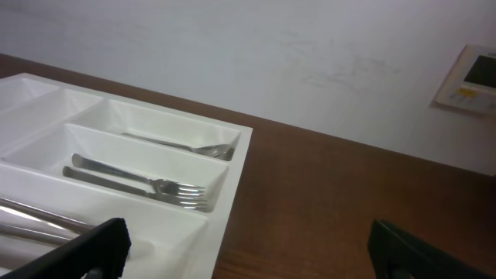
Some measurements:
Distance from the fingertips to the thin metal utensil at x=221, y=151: 329 millimeters.
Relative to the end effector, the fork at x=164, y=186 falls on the left.
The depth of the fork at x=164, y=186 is 336 millimeters.
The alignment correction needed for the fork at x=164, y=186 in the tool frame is 110 millimeters left and 127 millimeters down.
